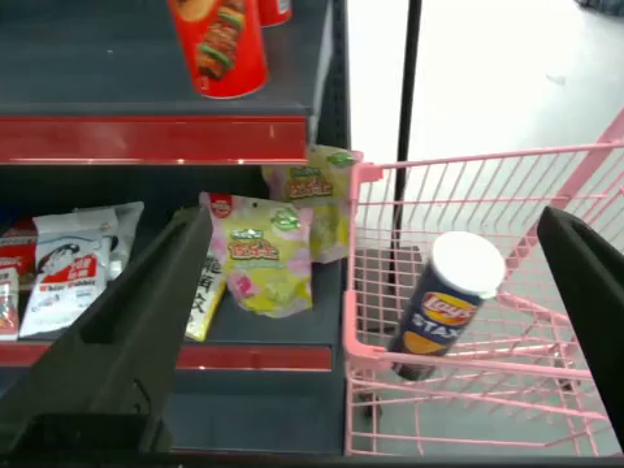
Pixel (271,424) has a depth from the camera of 961 mm.
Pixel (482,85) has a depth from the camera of 2160 mm.
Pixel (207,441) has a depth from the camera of 958 mm.
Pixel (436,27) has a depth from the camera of 2547 mm.
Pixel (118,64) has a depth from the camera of 429 mm.
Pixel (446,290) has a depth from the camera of 380 mm.
